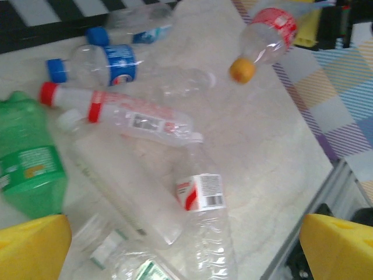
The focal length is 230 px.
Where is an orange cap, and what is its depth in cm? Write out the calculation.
Location: (241, 70)
Edges: (231, 65), (253, 76)
Apparent size = √((253 - 231)² + (76 - 65)²) = 25 px
True size ≈ 2.9 cm
Depth = focal length × true size / apparent size = 230 × 2.9 / 25 = 26.7 cm
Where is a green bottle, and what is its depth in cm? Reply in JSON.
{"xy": [26, 169], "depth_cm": 21.7}
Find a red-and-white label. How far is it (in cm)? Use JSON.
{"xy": [200, 198], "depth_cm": 30.8}
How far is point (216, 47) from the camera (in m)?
0.53
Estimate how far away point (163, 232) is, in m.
0.27
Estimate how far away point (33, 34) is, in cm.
29.7
